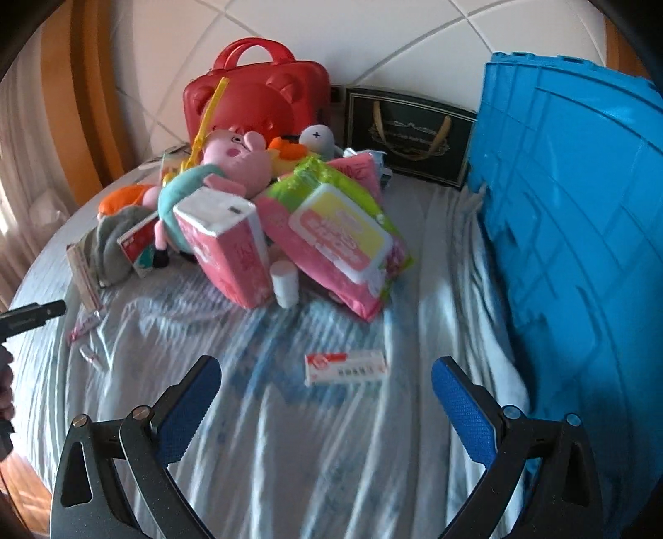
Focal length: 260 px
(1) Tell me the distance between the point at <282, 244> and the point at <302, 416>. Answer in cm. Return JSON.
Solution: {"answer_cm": 15.3}
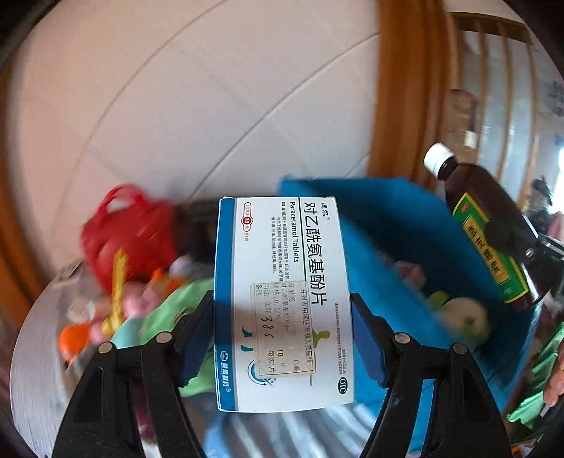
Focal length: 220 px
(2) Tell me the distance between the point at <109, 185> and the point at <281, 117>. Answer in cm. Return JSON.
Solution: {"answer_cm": 59.8}
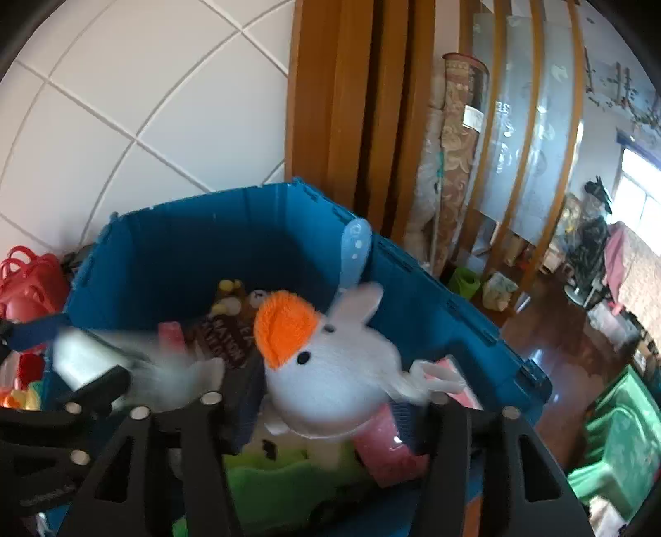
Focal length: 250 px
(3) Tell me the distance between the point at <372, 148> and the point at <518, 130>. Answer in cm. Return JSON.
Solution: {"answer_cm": 78.5}
